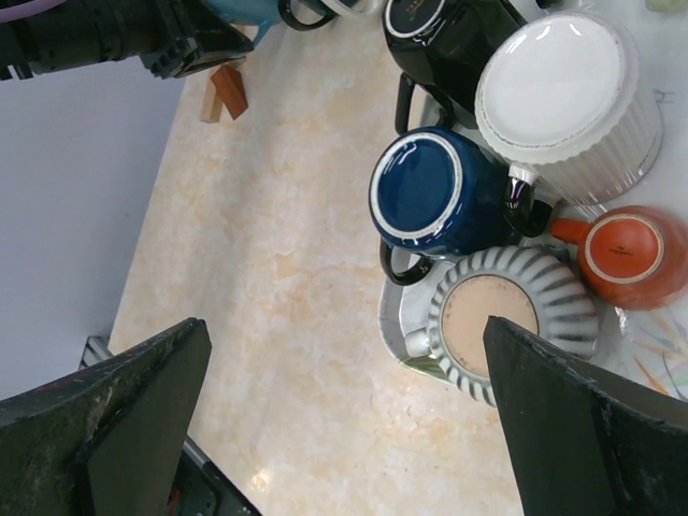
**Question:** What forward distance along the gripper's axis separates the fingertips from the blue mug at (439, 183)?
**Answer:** That'd be 14 centimeters.

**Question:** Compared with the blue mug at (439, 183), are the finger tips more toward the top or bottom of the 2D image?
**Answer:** The finger tips are closer to the bottom edge than the blue mug at (439, 183).

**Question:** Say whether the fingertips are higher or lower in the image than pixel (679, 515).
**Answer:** The fingertips are higher in the image.

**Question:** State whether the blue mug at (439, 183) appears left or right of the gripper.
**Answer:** Right.

